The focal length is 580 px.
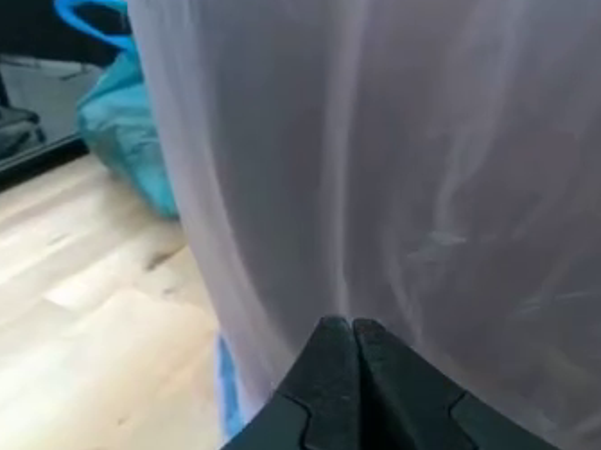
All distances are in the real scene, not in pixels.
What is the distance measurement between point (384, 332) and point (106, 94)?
51.7cm

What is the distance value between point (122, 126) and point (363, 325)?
43.8 centimetres

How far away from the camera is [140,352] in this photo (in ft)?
1.099

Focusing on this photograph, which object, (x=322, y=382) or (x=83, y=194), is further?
(x=83, y=194)

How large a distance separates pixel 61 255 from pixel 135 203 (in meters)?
0.090

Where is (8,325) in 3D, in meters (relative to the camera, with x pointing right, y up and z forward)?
(-0.185, -0.064, 0.364)

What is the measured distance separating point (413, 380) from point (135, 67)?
0.572m

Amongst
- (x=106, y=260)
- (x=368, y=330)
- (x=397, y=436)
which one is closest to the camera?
(x=397, y=436)

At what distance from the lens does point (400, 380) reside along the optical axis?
0.076 metres

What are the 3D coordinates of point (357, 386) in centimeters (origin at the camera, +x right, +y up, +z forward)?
(0.8, -2.1, 7.5)

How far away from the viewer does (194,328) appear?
0.351 metres

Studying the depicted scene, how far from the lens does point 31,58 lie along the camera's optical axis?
3.623m

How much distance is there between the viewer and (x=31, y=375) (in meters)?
0.322

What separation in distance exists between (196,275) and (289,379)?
33.4 centimetres

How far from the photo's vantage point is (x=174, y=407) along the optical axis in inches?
11.60

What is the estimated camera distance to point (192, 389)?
12.04 inches

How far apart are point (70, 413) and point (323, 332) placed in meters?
0.248

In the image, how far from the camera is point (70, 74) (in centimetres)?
373.9

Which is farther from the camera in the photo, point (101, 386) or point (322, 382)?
point (101, 386)

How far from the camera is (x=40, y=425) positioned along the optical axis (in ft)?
0.949

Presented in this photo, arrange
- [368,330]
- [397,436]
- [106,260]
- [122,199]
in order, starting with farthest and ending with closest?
1. [122,199]
2. [106,260]
3. [368,330]
4. [397,436]

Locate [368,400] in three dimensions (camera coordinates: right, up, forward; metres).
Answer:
(0.010, -0.025, 0.080)

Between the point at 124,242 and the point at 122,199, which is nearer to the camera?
the point at 124,242
